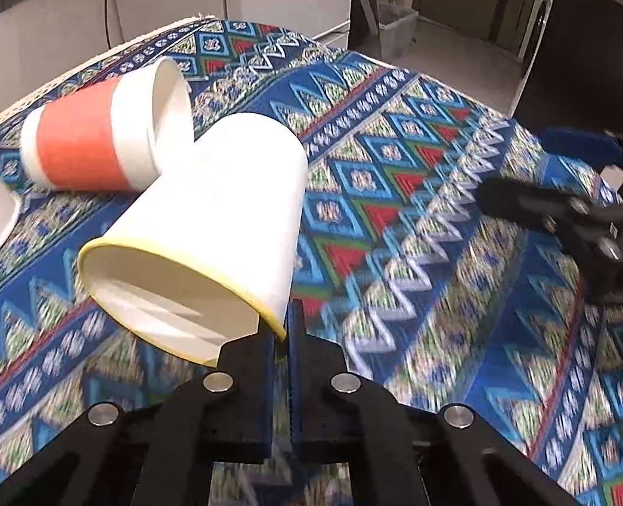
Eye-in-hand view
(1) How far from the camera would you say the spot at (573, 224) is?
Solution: 4.0 inches
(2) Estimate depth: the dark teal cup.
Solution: I can't find the dark teal cup in this picture.
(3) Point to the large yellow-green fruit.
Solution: I can't spot any large yellow-green fruit.
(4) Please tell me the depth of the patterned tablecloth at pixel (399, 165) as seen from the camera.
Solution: 8.9 inches
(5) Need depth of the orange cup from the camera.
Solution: 6.2 inches
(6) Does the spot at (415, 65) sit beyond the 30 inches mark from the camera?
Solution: yes
